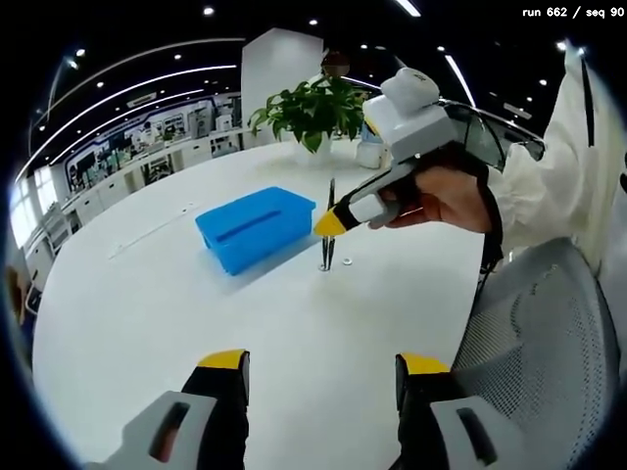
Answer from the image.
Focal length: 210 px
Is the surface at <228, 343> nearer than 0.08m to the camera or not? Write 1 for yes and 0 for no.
0
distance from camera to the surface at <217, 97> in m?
3.576m
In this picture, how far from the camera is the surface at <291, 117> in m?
0.533m
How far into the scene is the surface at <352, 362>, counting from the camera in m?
0.180m
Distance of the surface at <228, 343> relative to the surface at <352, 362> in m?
0.130m
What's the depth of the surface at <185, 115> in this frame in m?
3.456m
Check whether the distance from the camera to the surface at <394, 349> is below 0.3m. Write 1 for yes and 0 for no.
1
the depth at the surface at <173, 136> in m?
3.384m
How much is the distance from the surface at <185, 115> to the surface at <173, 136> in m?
0.702m
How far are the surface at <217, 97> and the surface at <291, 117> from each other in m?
5.311m
